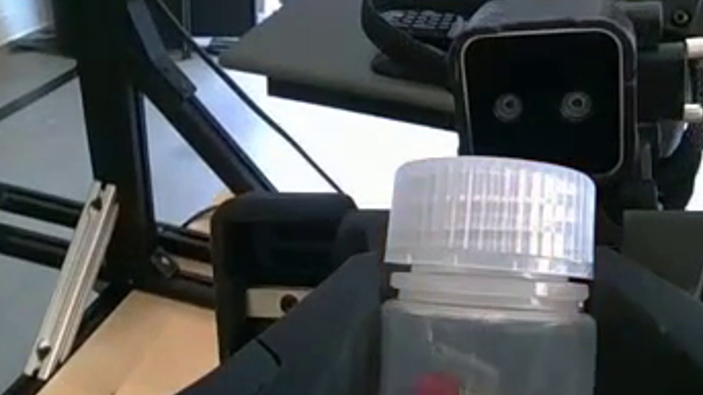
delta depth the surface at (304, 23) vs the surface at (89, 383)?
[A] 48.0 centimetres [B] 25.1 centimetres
A
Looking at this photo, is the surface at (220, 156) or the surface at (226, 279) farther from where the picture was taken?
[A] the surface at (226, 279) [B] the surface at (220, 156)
B
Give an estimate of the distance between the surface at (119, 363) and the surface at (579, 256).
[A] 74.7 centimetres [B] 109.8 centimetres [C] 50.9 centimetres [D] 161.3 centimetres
C
